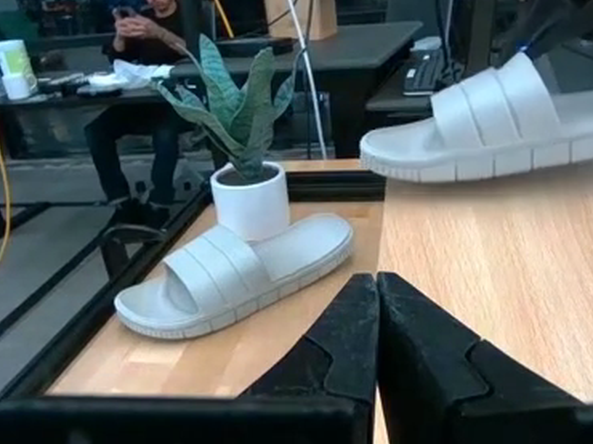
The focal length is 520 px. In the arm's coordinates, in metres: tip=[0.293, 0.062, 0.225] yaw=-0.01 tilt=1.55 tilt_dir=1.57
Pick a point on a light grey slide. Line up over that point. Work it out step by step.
Light grey slide: at (507, 129)
Spot straight below the gripper: below the picture
Error right in the picture ≈ 0.109 m
Error up in the picture ≈ 0.259 m
Picture right, in the arm's axes = (cos(yaw), sin(yaw)) = (cos(-0.01), sin(-0.01)) = (1.000, -0.010)
Picture up, in the arm's axes = (-sin(yaw), cos(yaw)) = (0.010, 1.000)
Move = error right · picture right + error up · picture up = 0.109 · (1.000, -0.010) + 0.259 · (0.010, 1.000) = (0.112, 0.258) m
Target = tip + move = (0.293, 0.062) + (0.112, 0.258) = (0.405, 0.320) m
Distance to move = √(0.112² + 0.258²) = 0.281 m
Lined up to begin with (within 0.02 m)? 0.281 ≥ 0.02, so no
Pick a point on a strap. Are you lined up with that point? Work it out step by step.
Strap: at (215, 265)
Spot straight below the gripper: below the picture
Error right in the picture ≈ -0.136 m
Error up in the picture ≈ 0.351 m
Picture right, in the arm's axes = (cos(yaw), sin(yaw)) = (cos(-0.01), sin(-0.01)) = (1.000, -0.010)
Picture up, in the arm's axes = (-sin(yaw), cos(yaw)) = (0.010, 1.000)
Move = error right · picture right + error up · picture up = -0.136 · (1.000, -0.010) + 0.351 · (0.010, 1.000) = (-0.132, 0.352) m
Target = tip + move = (0.293, 0.062) + (-0.132, 0.352) = (0.161, 0.414) m
Distance to move = √((-0.132)² + 0.352²) = 0.376 m
Lined up (within 0.02 m)? 0.376 ≥ 0.02, so no
